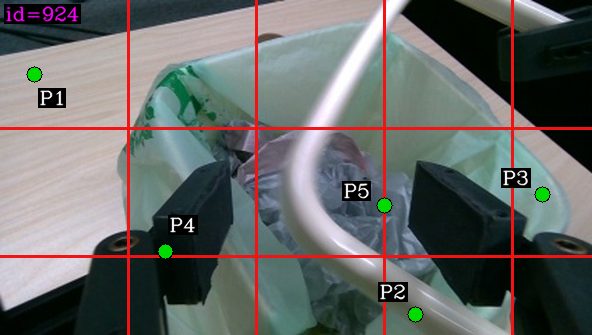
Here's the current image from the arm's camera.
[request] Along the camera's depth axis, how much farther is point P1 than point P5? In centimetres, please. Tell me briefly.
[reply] by 12.9 cm
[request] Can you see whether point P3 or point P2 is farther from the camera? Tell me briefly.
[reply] It would be point P3.
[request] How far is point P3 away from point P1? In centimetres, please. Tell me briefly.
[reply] About 42.8 cm apart.
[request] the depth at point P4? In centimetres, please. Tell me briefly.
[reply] The depth is 6.7 cm.
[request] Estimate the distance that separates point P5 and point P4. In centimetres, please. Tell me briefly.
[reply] 13.3 cm or so.
